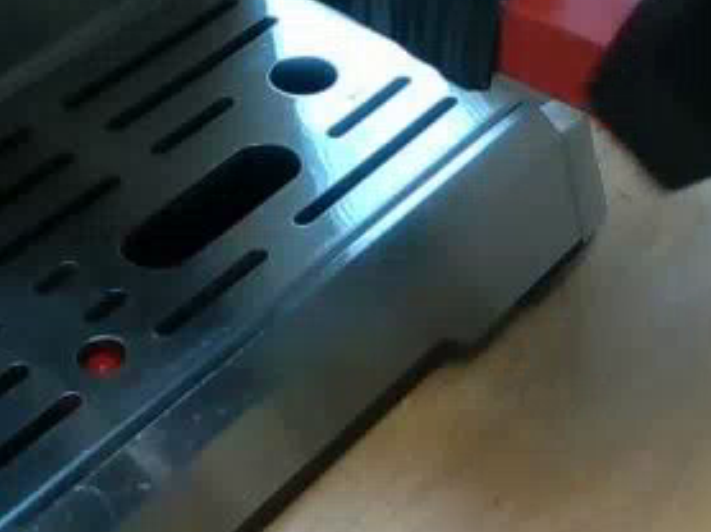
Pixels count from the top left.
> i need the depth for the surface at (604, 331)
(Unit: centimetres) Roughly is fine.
I'd say 44 centimetres.
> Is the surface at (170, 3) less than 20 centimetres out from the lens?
no
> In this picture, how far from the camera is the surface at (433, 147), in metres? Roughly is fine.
I'd estimate 0.41 metres.
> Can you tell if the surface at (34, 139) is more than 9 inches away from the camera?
yes
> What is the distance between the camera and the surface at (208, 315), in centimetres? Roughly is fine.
Roughly 37 centimetres from the viewpoint.
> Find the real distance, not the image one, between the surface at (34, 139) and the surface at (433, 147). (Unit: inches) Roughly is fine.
Around 4 inches.
